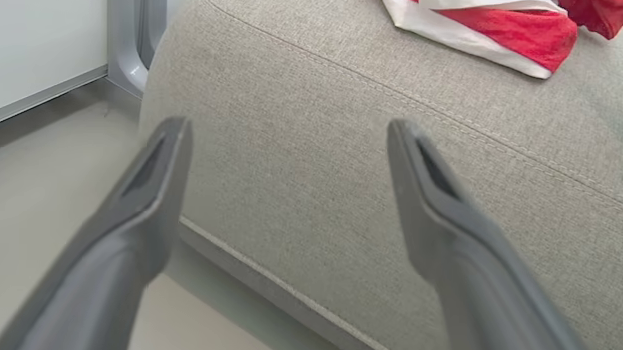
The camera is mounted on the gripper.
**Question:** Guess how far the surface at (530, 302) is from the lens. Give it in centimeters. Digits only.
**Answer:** 7.1

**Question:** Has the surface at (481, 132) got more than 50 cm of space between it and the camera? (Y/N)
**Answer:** N

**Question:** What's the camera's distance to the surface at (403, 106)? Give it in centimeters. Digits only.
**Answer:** 35.2

